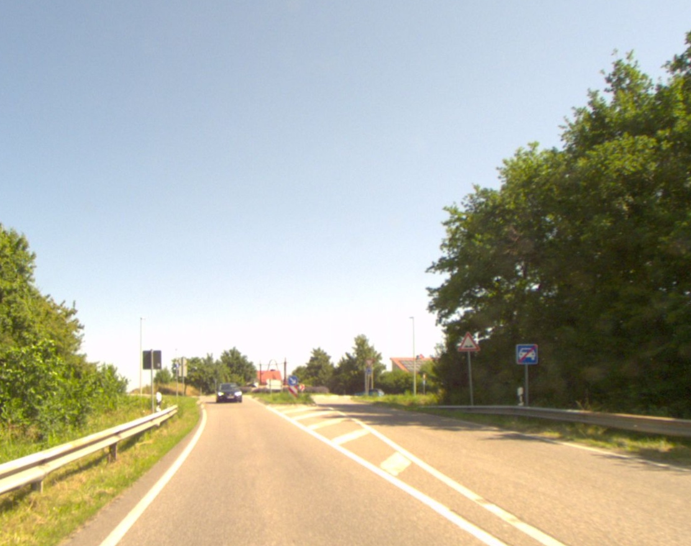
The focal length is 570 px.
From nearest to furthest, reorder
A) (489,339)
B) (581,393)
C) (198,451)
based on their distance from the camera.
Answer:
(198,451)
(581,393)
(489,339)

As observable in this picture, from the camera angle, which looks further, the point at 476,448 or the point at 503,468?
the point at 476,448

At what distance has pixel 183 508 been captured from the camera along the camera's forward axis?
6.82m

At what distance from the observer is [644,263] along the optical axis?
19.8 meters

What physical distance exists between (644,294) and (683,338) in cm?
196

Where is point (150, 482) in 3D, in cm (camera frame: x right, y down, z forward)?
(-330, 348, 867)

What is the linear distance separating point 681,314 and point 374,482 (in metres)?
12.3

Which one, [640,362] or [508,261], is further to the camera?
[508,261]

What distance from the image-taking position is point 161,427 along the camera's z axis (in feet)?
56.3

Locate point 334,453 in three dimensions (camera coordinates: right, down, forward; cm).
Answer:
(-29, 391, 1197)

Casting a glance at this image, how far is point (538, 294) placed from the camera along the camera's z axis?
32.4m

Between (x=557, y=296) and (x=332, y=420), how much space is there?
12.1m

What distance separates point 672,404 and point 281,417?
1296 centimetres

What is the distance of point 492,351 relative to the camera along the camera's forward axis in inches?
1516

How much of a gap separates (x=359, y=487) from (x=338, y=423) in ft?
37.2

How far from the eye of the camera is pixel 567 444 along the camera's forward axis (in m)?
13.7

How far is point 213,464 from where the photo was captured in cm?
1063

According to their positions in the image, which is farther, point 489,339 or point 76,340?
point 489,339

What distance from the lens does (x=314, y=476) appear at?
30.0 feet

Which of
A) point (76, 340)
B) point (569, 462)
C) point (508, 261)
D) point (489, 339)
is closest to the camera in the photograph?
point (569, 462)

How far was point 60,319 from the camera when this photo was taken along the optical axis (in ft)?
84.2

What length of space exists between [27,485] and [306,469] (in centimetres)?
516

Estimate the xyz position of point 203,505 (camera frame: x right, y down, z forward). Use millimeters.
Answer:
(-1934, 3122, 7043)
